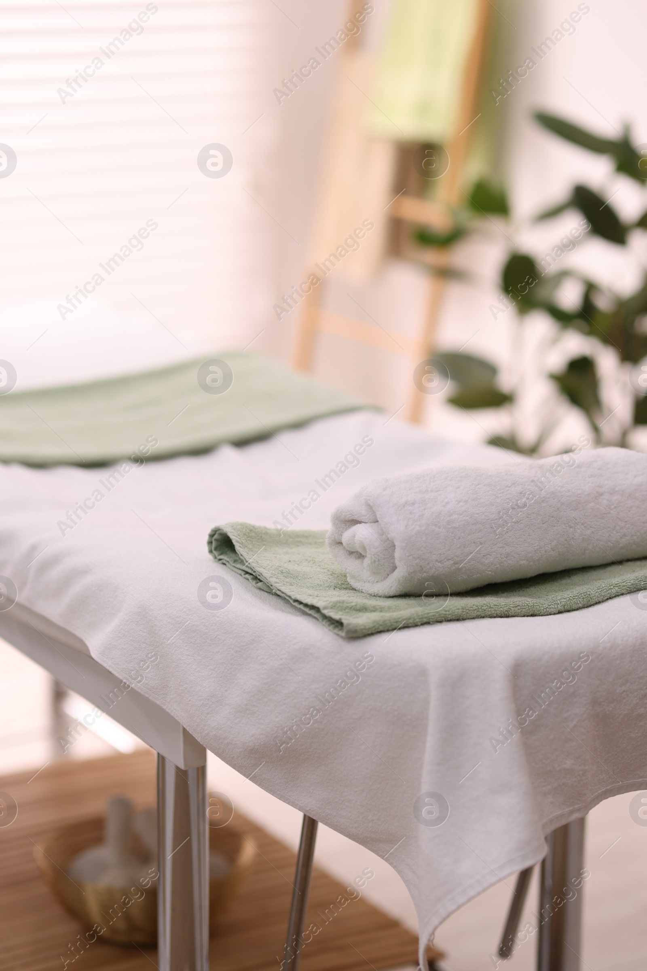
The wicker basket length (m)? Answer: around 0.23 m
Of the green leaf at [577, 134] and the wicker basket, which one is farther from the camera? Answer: the green leaf
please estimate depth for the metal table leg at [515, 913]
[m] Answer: around 1.91 m
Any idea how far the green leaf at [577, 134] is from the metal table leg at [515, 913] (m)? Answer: around 1.14 m
